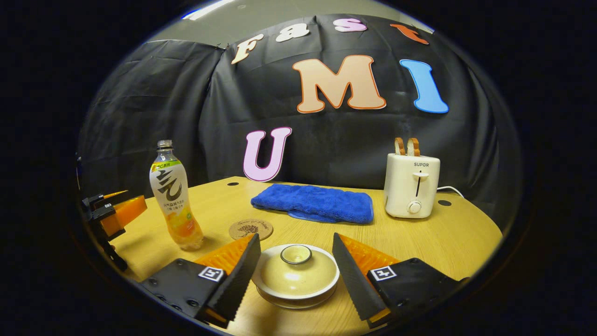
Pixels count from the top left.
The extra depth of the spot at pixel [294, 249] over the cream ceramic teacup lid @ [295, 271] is two centimetres.
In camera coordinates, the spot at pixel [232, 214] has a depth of thirty-eight centimetres.
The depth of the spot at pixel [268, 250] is fifteen centimetres.
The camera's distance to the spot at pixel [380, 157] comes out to fifty-six centimetres.
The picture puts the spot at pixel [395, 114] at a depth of forty-eight centimetres.
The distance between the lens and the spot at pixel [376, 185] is sixty centimetres.
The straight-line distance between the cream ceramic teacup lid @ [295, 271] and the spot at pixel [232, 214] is thirty-three centimetres.
